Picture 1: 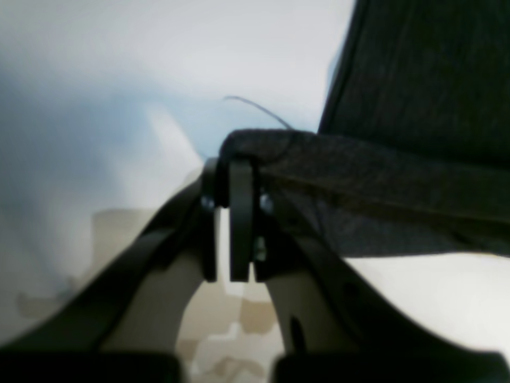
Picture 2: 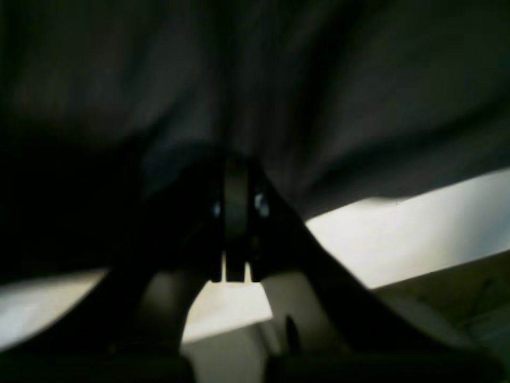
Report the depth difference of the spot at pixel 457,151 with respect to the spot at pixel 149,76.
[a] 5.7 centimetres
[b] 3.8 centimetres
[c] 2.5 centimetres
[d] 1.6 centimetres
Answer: a
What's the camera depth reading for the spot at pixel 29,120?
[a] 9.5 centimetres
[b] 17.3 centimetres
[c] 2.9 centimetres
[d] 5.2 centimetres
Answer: a
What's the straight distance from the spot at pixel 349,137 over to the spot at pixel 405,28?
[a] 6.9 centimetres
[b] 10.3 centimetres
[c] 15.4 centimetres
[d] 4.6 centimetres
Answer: d
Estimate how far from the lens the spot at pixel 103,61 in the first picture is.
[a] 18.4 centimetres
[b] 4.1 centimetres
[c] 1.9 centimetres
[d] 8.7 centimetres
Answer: a
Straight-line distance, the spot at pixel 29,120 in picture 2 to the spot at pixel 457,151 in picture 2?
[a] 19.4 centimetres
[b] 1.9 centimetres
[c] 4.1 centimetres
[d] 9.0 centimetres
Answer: a
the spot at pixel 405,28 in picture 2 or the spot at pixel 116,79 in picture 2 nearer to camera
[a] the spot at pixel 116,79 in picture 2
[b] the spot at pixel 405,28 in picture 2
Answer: a
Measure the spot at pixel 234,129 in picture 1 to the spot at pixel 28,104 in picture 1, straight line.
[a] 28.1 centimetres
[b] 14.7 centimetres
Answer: b
